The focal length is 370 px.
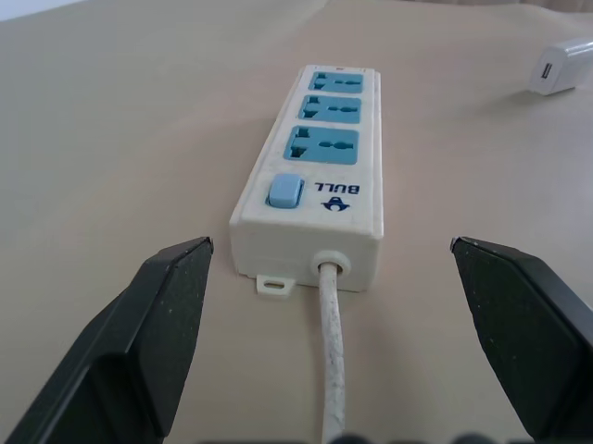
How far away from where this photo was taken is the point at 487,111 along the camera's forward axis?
27.5cm

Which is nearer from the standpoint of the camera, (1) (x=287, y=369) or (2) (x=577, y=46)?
(1) (x=287, y=369)

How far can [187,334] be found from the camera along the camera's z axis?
0.08 metres

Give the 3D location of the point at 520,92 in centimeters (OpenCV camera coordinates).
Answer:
(18.8, -11.0, 30.2)

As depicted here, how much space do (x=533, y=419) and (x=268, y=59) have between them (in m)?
0.36

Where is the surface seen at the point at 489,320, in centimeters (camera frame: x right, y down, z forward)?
(4.5, 2.2, 8.4)

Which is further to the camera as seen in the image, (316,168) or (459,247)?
(316,168)

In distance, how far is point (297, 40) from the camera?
0.41 m

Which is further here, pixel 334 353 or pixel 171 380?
pixel 334 353

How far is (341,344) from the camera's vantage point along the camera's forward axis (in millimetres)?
116

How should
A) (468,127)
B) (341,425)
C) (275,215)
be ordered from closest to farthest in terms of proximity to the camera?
(341,425)
(275,215)
(468,127)

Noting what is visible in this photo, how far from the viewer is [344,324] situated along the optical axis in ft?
0.44

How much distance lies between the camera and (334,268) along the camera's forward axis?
5.25 inches

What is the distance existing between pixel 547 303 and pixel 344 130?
12.5 centimetres

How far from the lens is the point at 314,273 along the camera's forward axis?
5.41 inches

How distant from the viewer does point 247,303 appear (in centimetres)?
13.9

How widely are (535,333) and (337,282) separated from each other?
78mm

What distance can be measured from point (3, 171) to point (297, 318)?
0.19m

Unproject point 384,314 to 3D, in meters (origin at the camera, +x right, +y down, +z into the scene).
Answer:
(0.033, 0.034, 0.137)

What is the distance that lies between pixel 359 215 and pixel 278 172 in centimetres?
4.0

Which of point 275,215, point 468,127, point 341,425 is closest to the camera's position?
point 341,425

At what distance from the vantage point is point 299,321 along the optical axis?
0.438 feet

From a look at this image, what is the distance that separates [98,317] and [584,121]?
0.33 m
